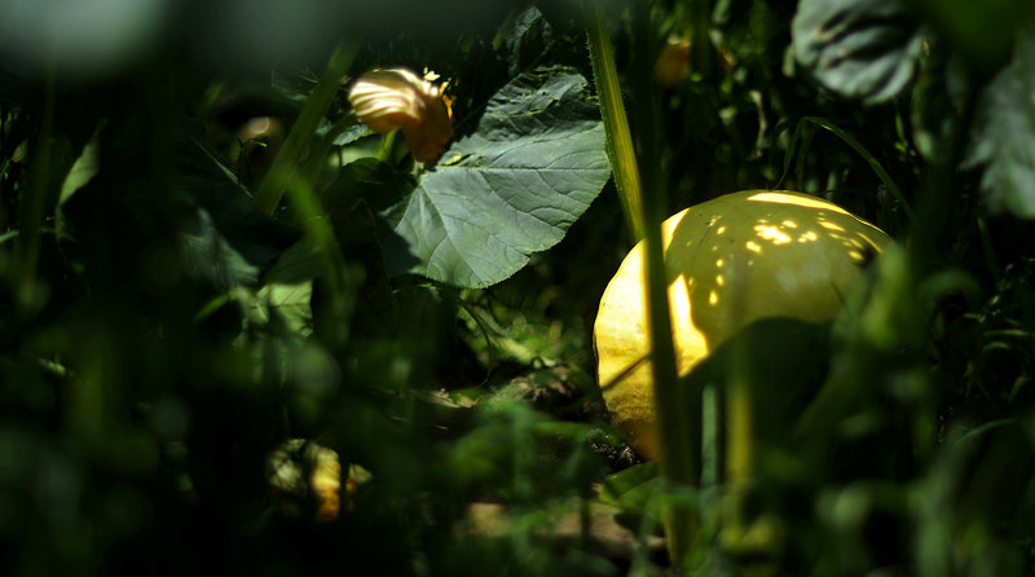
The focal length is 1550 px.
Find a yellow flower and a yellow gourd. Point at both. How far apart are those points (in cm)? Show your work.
Yellow flower: pixel (405, 109), depth ≈ 121.6 cm
Yellow gourd: pixel (726, 286), depth ≈ 114.1 cm
Difference in the image plane ≈ 27.9 cm
Depth difference = 121.6 - 114.1 = 7.5 cm
Straight-line distance = √(difference in the image plane² + depth difference²) = √(27.9² + 7.5²) = 28.9 cm
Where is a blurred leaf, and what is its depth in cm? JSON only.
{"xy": [503, 185], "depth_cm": 134.1}
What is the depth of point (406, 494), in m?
0.852
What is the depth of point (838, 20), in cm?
89.6
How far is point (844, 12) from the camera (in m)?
0.895
